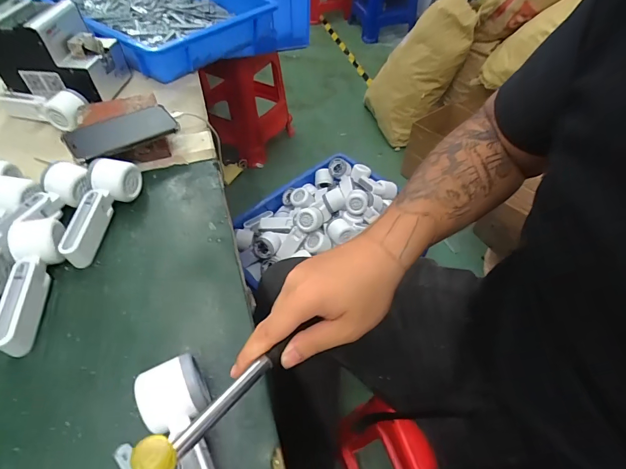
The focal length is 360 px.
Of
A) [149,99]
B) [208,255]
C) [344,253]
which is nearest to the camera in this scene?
[344,253]

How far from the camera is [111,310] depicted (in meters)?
0.43

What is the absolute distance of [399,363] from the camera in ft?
1.68

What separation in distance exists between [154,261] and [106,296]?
70mm

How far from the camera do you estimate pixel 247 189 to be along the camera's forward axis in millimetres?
1696

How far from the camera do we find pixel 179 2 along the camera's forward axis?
3.093ft

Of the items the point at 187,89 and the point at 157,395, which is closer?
the point at 157,395

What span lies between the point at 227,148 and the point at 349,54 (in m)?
1.45

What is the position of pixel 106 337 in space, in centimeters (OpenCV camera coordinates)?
(-23.7, 11.8, 41.6)

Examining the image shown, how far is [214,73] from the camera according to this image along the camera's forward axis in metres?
1.44

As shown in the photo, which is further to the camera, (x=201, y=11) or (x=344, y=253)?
(x=201, y=11)

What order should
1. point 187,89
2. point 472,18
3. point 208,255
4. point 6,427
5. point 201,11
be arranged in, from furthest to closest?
point 472,18, point 201,11, point 187,89, point 208,255, point 6,427

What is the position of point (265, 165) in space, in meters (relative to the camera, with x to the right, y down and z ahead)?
(-0.230, -0.334, 1.745)

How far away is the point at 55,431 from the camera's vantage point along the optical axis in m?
0.35

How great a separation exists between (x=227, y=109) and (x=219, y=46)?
1.21 meters

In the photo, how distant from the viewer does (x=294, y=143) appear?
1868 millimetres

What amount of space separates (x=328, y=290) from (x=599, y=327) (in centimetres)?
25.5

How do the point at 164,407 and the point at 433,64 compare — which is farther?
the point at 433,64

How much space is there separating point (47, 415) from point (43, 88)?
588mm

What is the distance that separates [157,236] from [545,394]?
1.610 feet

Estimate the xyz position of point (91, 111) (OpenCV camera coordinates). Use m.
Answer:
(-0.372, -0.206, 0.609)

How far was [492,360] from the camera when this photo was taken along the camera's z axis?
1.230ft

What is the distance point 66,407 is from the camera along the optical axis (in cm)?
36.9
